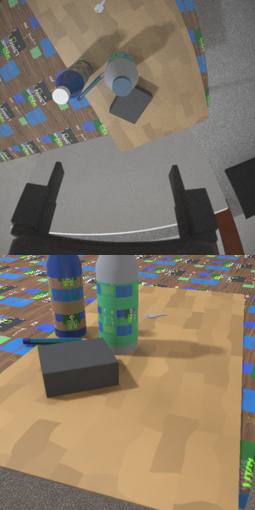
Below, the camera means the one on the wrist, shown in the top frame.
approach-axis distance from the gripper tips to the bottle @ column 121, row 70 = 19 cm.
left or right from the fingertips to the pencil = Left.
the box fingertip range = 33 cm.
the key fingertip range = 38 cm.
